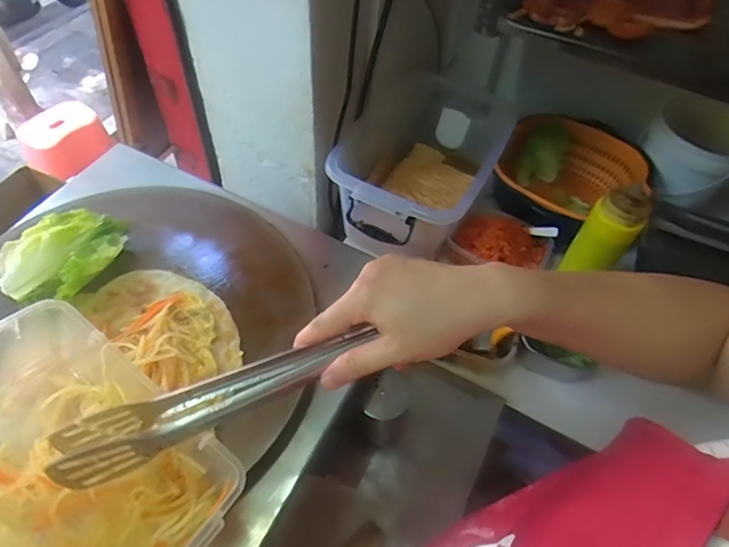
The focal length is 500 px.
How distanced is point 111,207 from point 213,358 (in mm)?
256

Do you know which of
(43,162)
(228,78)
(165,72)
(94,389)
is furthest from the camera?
(43,162)

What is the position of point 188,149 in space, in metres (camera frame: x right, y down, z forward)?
(-0.344, -0.244, 0.984)

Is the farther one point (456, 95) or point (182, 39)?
point (456, 95)

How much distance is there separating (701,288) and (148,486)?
40.7cm

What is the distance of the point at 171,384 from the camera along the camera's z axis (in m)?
0.469

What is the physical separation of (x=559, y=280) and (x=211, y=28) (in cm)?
60.7

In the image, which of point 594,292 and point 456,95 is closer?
point 594,292

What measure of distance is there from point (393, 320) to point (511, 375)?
45.1 centimetres

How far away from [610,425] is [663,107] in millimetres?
499

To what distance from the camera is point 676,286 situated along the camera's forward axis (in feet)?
1.131

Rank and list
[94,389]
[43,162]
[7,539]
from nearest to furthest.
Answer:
[7,539] → [94,389] → [43,162]

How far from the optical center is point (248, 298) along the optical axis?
0.544 meters

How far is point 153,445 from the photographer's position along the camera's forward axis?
12.77 inches

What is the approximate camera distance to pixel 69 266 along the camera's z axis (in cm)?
50.5

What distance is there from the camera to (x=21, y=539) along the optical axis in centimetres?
32.4

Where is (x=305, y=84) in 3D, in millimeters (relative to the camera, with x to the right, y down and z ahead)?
(-79, -252, 670)

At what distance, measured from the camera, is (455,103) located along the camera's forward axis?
35.45 inches

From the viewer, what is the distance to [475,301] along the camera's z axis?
0.308 metres

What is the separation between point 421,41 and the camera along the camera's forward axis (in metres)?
0.826

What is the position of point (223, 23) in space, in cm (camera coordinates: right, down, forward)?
(-19.0, -33.7, 67.6)

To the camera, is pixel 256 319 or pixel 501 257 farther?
pixel 501 257

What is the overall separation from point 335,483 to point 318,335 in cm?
30.2
